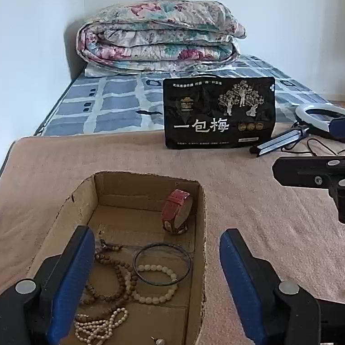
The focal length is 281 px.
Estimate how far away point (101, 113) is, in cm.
81.6
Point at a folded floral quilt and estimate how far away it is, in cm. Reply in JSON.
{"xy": [158, 35], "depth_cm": 111.9}
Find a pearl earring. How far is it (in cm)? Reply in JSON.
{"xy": [159, 341], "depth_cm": 24.4}
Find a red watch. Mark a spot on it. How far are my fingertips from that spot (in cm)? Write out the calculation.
Where the fingertips would meet: pixel (154, 234), depth ~ 13.1 cm
Red watch: pixel (177, 210), depth ~ 34.9 cm
Forward = object depth - fingertip depth = 34.9 - 13.1 = 21.8 cm
Right of the fingertips ~ 2.8 cm
Down from the fingertips ~ 2.7 cm
Distance = sqrt(forward**2 + right**2 + down**2) = sqrt(21.8**2 + 2.8**2 + 2.7**2) = 22.1 cm
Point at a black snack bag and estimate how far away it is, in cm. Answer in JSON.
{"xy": [220, 118], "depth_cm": 55.6}
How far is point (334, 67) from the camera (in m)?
1.703
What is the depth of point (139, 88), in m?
1.004
